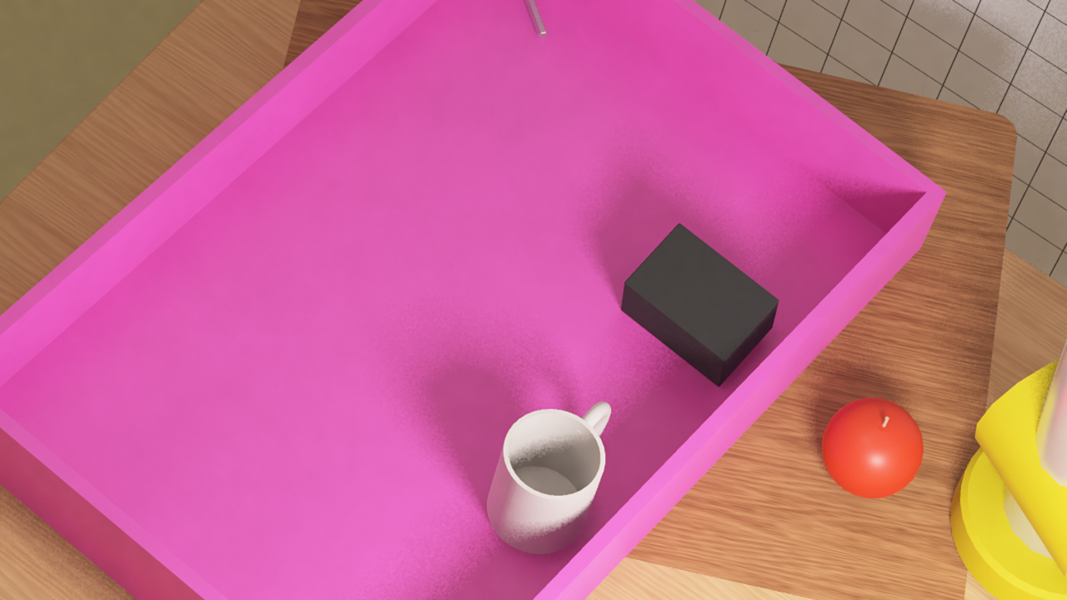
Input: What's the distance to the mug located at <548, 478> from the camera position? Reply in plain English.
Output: From the lens, the mug located at <548, 478> is about 2.39 m away.
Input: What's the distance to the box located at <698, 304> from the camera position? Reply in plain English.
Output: From the lens, the box located at <698, 304> is about 2.42 m away.
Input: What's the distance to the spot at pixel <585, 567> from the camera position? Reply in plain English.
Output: From the lens, the spot at pixel <585, 567> is about 2.28 m away.
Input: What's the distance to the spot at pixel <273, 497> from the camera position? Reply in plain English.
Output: From the lens, the spot at pixel <273, 497> is about 2.35 m away.
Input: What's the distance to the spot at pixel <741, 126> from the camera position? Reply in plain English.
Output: From the lens, the spot at pixel <741, 126> is about 2.57 m away.
